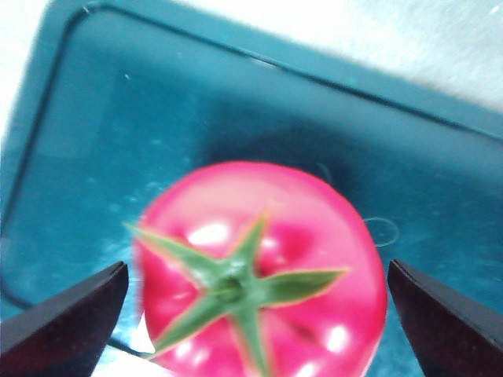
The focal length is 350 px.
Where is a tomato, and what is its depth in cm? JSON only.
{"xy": [261, 266], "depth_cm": 9.2}
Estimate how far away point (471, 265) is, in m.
0.15
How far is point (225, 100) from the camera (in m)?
0.15
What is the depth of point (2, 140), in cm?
16.0
